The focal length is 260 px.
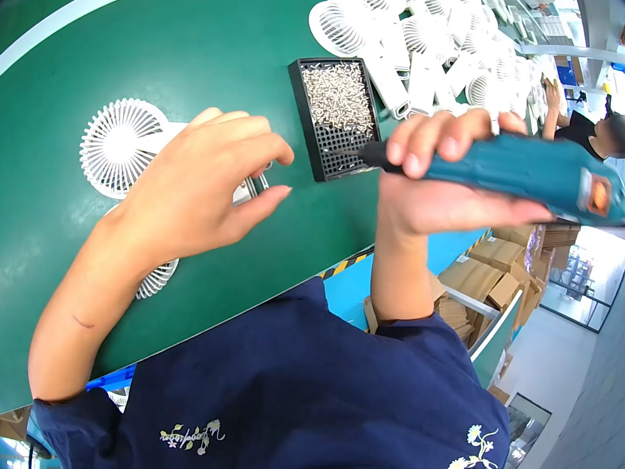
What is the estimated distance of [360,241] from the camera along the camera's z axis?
1.097 feet

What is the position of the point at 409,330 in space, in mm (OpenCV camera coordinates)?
(128, 125, 302)

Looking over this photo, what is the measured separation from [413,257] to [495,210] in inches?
4.11

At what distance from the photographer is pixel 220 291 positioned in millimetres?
260

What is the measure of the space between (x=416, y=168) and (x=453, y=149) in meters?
0.028

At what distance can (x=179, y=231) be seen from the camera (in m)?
0.143

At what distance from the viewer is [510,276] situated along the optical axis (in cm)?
147.0

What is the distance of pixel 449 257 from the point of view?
171.6 cm

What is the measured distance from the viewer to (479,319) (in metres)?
1.409

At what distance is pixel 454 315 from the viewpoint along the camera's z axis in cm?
110.0

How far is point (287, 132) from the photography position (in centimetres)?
25.7

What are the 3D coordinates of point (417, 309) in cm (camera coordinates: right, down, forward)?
(13.9, 9.8, 30.7)

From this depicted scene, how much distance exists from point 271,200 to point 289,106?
4.91 inches

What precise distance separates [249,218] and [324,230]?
5.38 inches

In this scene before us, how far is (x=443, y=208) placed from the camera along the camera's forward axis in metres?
0.152

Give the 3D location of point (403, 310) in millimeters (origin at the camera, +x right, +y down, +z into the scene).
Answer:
(118, 98, 307)
